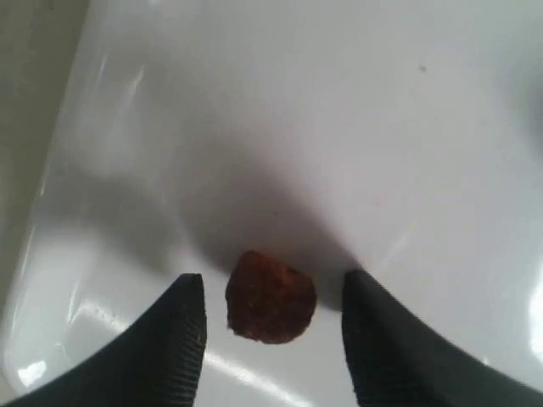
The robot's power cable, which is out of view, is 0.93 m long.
Measure the straight-line distance from the loose date at pixel 271,297 to the point at 261,19. Measure in cm. 6.7
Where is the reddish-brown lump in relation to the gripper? The reddish-brown lump is between the tips of the gripper's fingers.
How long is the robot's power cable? The robot's power cable is 0.93 m long.
Checking: how far is the loose date at pixel 271,297 from my camera right now? Measure in cm. 10.7
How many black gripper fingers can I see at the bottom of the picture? There are two black gripper fingers.
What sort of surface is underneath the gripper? A smooth, shiny white surface
